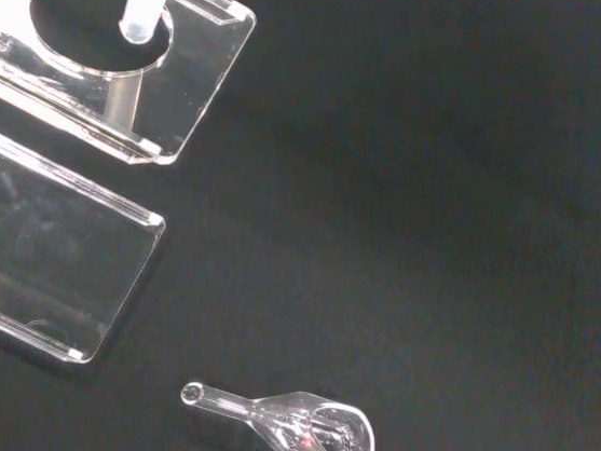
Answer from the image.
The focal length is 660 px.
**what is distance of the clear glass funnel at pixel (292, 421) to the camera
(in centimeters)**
34.8 centimetres

